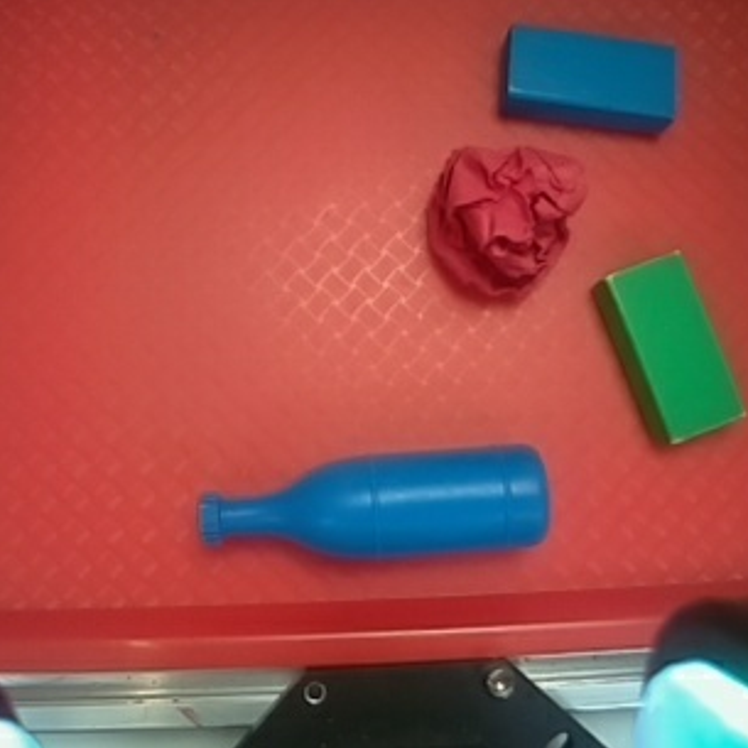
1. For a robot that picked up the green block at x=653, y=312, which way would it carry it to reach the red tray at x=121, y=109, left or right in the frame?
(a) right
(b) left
(b) left
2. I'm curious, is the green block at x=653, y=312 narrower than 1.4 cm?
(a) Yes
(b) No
(b) No
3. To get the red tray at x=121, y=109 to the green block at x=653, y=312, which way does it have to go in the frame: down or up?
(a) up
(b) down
(b) down
